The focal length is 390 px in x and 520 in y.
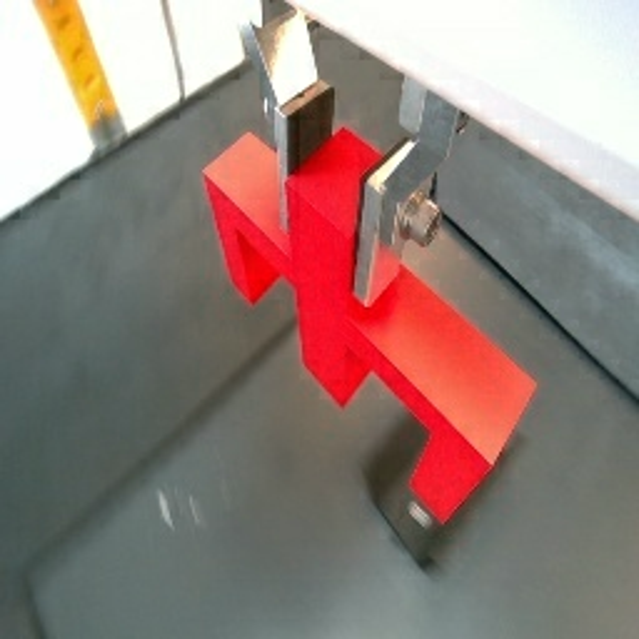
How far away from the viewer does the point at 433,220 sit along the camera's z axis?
0.399 ft

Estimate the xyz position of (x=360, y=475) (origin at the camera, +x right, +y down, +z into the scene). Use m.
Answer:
(0.048, 0.114, 0.386)

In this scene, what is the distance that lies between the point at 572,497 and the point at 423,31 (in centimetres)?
41.8

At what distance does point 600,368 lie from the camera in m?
0.429

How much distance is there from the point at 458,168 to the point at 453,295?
0.432ft

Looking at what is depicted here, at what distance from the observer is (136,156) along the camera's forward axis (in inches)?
14.34

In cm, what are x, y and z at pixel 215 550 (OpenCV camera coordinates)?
(-8.9, 15.8, 35.9)

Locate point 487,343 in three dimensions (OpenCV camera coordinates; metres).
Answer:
(0.071, 0.006, 0.157)

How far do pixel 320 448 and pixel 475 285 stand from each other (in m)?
0.243

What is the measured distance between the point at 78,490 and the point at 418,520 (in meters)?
0.314

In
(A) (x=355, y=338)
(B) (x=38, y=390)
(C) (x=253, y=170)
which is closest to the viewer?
(A) (x=355, y=338)

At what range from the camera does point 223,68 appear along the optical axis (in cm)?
42.8

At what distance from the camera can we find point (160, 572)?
35.1 cm

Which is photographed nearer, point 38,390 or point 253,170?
point 253,170

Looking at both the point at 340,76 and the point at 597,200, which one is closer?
the point at 597,200

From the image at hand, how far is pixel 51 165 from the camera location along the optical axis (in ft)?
1.184

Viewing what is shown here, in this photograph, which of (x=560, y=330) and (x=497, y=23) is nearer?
(x=497, y=23)

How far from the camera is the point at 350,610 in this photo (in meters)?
0.338

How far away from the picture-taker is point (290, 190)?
0.150 m

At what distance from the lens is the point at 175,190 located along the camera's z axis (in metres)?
0.379

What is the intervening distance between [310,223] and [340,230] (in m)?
0.017

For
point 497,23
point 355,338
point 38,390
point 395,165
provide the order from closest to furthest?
point 497,23 < point 395,165 < point 355,338 < point 38,390

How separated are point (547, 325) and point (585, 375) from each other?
2.17 inches
